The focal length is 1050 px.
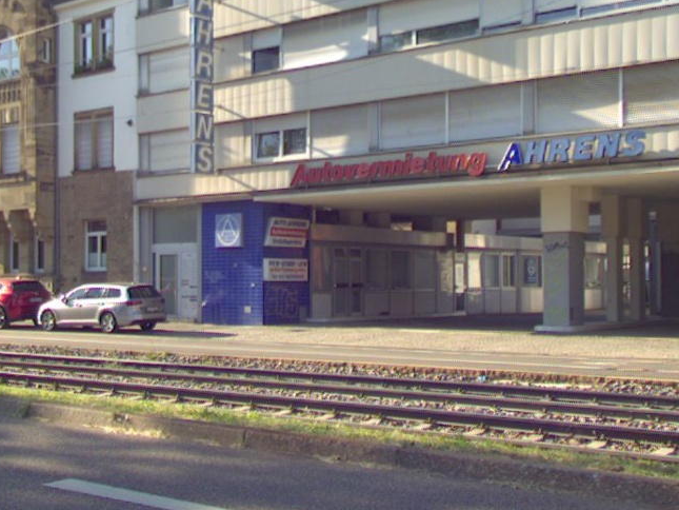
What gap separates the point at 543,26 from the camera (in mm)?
27835

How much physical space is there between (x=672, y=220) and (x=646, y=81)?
11.4 m

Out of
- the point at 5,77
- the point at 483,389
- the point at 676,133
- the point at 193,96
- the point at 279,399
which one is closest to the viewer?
the point at 279,399

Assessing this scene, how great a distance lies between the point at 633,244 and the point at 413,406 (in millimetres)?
23117

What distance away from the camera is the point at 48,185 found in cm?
3879

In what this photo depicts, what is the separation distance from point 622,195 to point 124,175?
16.6 meters

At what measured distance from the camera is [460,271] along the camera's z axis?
4388cm

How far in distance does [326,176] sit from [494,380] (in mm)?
16334

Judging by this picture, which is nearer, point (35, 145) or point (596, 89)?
point (596, 89)

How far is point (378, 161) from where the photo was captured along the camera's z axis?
3060cm

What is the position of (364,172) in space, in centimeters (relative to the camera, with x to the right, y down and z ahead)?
(65, -232, 3067)

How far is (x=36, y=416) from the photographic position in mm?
9799

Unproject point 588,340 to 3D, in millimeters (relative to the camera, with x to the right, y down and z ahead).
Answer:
(6018, 2034, 26728)

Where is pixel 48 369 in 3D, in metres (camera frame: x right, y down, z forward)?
(-5.09, 1.96, 17.95)

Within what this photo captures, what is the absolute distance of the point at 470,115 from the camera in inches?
1155

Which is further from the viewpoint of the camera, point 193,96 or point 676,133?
point 193,96

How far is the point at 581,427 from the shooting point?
35.7 feet

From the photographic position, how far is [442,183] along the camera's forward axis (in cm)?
2932

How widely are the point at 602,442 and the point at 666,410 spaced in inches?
123

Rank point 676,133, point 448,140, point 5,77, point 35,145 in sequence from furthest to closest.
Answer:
point 5,77 → point 35,145 → point 448,140 → point 676,133

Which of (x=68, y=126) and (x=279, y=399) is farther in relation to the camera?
(x=68, y=126)

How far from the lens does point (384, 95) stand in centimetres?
3060

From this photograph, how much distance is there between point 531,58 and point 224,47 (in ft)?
35.4
